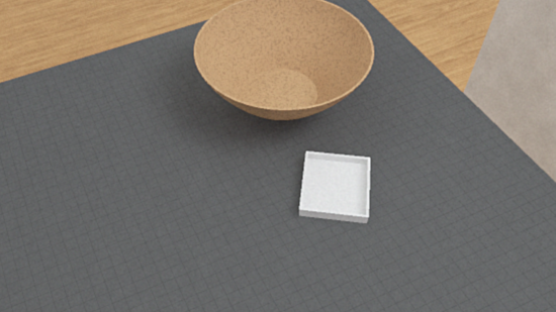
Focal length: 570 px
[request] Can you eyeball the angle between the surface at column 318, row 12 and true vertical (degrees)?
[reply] 30
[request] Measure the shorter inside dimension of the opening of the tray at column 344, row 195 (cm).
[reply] 5.7
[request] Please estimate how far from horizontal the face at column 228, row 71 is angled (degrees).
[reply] 48
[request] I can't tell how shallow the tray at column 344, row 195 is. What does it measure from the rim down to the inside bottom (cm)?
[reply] 0.8
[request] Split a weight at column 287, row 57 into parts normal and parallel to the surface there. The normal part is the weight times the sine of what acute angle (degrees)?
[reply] 44
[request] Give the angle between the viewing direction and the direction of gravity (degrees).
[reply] 41
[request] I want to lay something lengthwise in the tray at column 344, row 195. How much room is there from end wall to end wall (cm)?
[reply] 6.6
